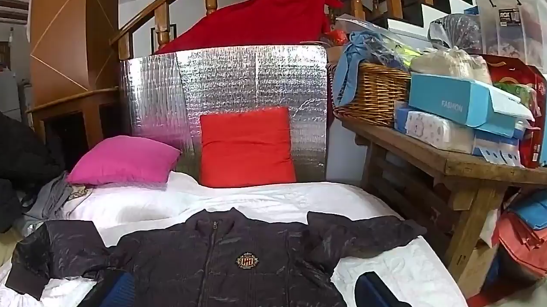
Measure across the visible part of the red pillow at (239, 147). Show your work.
Physical span: about 39.0 cm
Edges: (202, 151), (290, 144)
Apparent span = sqrt((290 - 202)^2 + (151 - 144)^2) = 88 px
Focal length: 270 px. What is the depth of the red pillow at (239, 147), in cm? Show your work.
Distance from the camera = focal length * physical span / apparent span = 270 * 39.0 / 88 = 119.7 cm
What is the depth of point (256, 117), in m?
1.176
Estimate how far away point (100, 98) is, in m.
1.054
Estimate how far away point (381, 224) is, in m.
0.614
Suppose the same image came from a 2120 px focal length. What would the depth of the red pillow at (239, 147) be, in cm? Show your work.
Distance from the camera = focal length * physical span / apparent span = 2120 * 39.0 / 88 = 939.5 cm
